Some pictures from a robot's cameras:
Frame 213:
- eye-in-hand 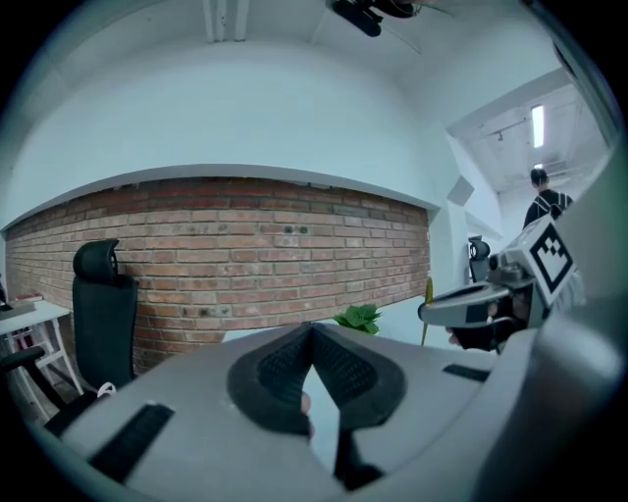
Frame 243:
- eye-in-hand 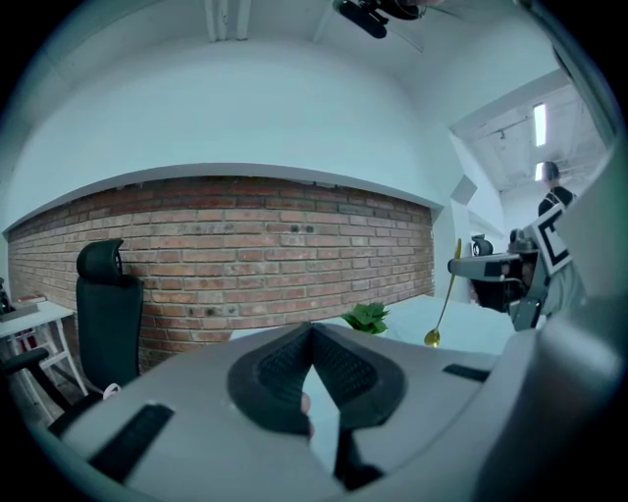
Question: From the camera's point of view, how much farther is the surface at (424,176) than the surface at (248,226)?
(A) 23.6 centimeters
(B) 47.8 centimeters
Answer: (A) 23.6 centimeters

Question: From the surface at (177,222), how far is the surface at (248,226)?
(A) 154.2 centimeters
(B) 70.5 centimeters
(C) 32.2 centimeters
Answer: (C) 32.2 centimeters

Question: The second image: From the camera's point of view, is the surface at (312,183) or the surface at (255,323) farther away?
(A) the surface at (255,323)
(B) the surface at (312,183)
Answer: (B) the surface at (312,183)

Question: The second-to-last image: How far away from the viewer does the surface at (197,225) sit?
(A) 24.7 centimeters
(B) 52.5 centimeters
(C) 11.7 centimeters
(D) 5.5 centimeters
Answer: (B) 52.5 centimeters

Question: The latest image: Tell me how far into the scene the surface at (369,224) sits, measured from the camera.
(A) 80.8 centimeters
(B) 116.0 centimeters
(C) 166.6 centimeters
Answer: (A) 80.8 centimeters

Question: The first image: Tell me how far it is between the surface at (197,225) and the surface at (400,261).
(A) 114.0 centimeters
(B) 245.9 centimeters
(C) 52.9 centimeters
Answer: (A) 114.0 centimeters

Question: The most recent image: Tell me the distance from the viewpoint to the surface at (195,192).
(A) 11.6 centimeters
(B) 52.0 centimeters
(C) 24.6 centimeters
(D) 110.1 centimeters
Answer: (B) 52.0 centimeters

